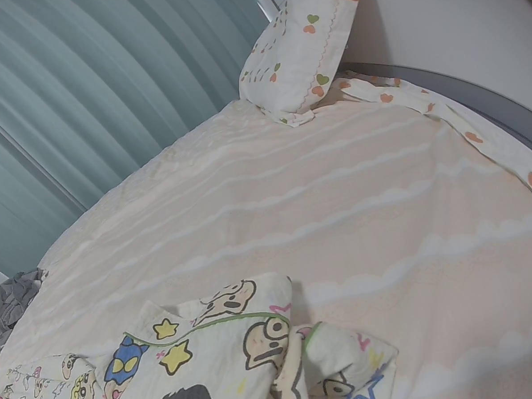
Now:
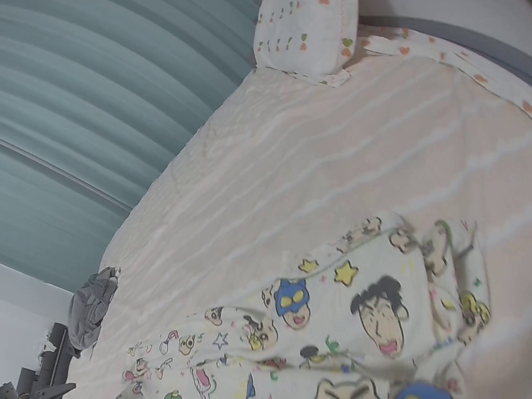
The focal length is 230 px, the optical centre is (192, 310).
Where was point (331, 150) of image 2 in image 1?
[249, 197]
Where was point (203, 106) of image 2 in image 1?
[181, 125]
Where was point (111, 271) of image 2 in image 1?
[38, 273]
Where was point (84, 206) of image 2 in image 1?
[41, 196]
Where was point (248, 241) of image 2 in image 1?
[127, 287]
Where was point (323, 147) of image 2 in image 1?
[243, 191]
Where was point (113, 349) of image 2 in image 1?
[9, 360]
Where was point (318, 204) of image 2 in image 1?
[202, 263]
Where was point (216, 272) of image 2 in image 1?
[91, 314]
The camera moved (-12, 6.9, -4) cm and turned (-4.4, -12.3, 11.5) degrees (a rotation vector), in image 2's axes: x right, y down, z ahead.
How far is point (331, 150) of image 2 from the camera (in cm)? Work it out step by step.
In image 1: (249, 197)
Lens distortion: too large to triangulate
Depth by eye ≈ 27.2 cm
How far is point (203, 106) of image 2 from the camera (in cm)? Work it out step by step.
In image 1: (181, 125)
Lens distortion: too large to triangulate
Depth by eye ≈ 109.2 cm
